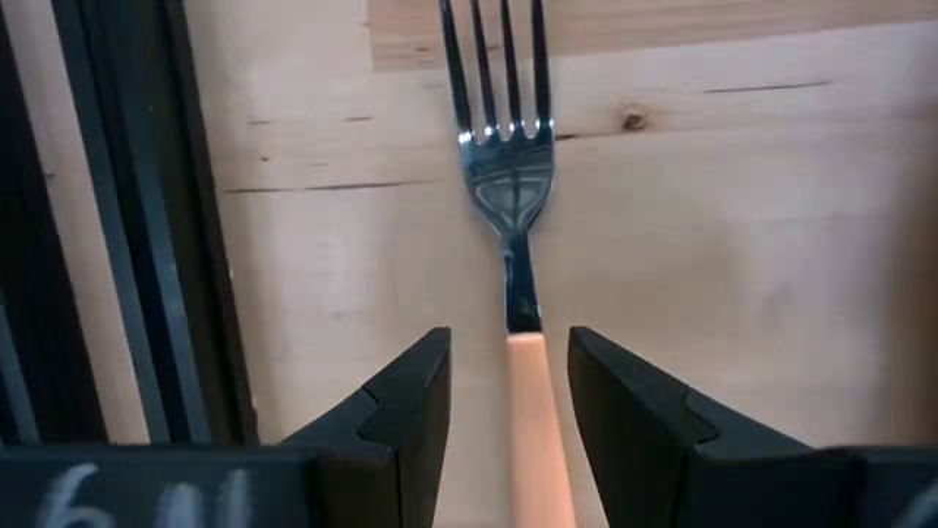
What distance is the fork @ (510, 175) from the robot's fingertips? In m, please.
Around 0.04m, I'd say.

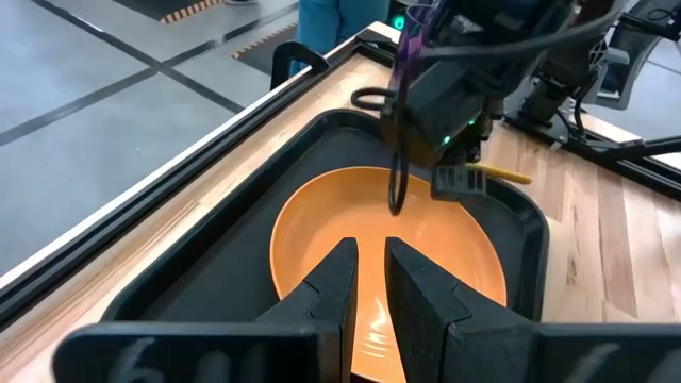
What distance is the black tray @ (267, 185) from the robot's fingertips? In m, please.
Around 0.33m, I'd say.

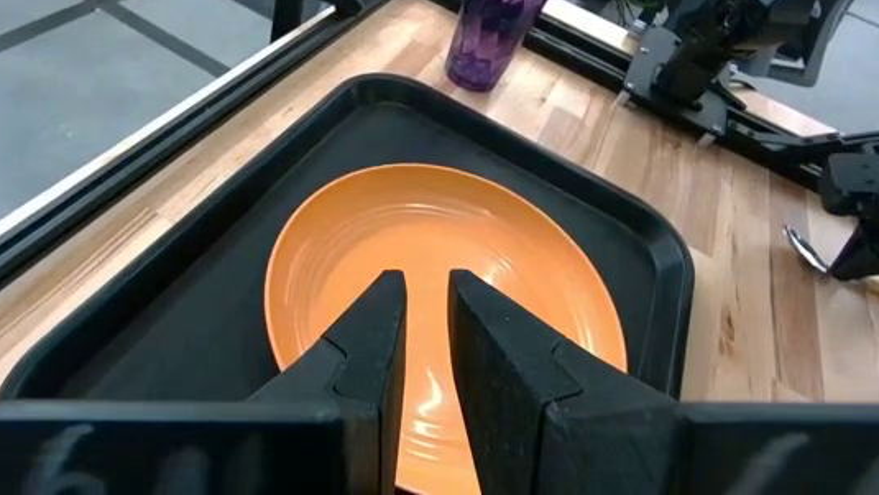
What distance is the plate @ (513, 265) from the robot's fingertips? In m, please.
Around 0.33m, I'd say.

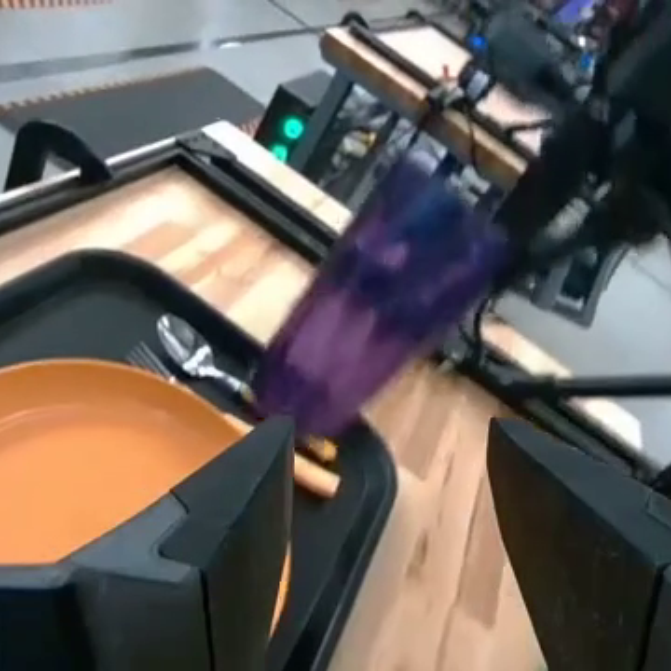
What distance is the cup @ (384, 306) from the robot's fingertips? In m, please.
Around 0.21m, I'd say.

